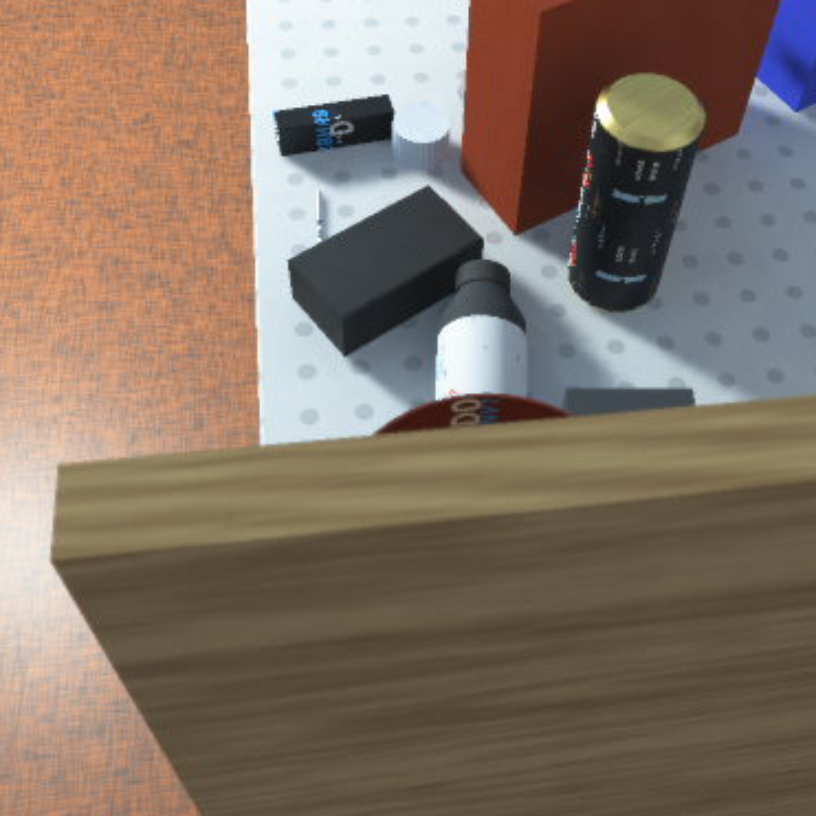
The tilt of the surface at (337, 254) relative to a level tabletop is 0 degrees.
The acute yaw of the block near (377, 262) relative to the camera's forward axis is 53 degrees.
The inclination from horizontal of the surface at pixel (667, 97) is 0 degrees.
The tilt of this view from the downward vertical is 33 degrees.
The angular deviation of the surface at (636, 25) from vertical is 0 degrees.
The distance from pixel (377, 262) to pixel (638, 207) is 5.6 inches.
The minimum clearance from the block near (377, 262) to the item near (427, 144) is 1.8 inches.
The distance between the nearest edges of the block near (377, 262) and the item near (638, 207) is 1.9 inches.
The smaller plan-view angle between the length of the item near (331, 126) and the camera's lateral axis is 14 degrees.
